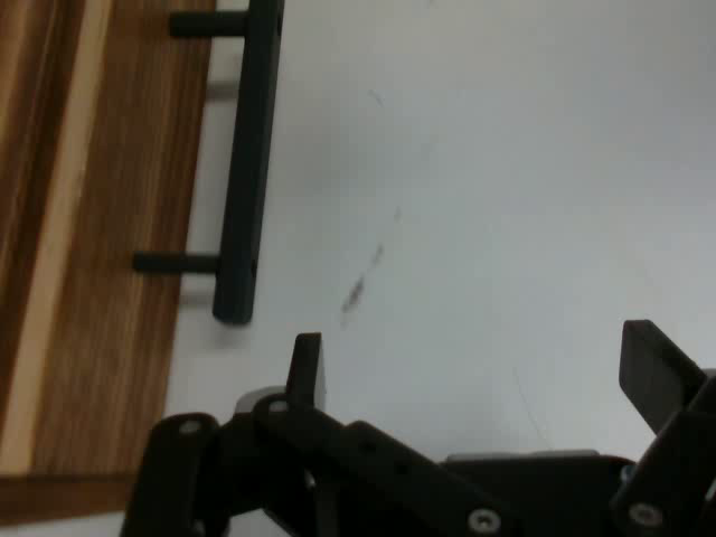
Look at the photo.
**Question:** Is the spot at (382,179) nearer the camera than the handle near (242,169), or is it the reverse? Reply in plain English.
**Answer:** The handle near (242,169) is closer.

**Question:** Is the spot at (361,347) nearer the camera than the spot at (285,395), or is it the reverse? Reply in plain English.
**Answer:** The spot at (285,395) is closer.

**Question:** Is the spot at (378,176) more than 0.29 meters from where the picture was taken? Reply YES or NO.
**Answer:** YES

